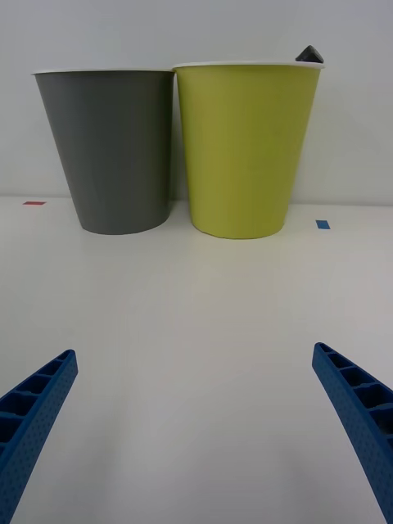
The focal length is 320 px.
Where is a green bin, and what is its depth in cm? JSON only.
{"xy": [242, 148], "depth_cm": 41.6}
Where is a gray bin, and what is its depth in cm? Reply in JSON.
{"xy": [110, 148], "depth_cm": 44.0}
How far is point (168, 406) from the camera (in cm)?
23.8
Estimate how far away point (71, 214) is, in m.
0.598
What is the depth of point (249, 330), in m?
0.310
